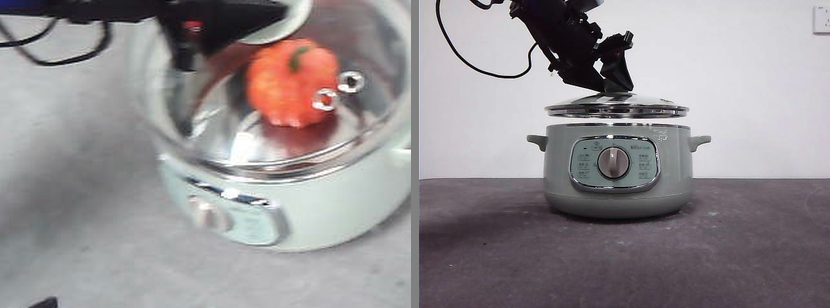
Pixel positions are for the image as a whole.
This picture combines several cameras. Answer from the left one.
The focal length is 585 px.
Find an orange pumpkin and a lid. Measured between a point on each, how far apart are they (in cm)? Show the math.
Orange pumpkin: pixel (288, 86), depth ≈ 50.6 cm
Lid: pixel (363, 8), depth ≈ 51.7 cm
Offset across the image ≈ 9.7 cm
Depth offset = 51.7 − 50.6 = 1.1 cm
Total distance = √(offset across the image² + depth offset²) = √(9.7² + 1.1²) = 9.8 cm
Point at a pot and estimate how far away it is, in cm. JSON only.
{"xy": [363, 196], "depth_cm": 46.0}
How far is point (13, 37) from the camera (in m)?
0.742
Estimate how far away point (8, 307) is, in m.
0.552
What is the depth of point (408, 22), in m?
0.480
